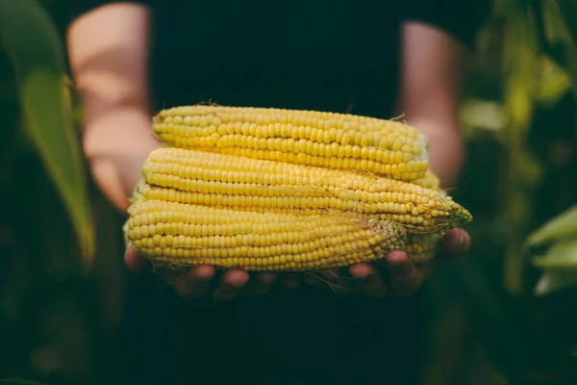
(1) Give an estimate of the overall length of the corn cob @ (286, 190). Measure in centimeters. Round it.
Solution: 19 cm.
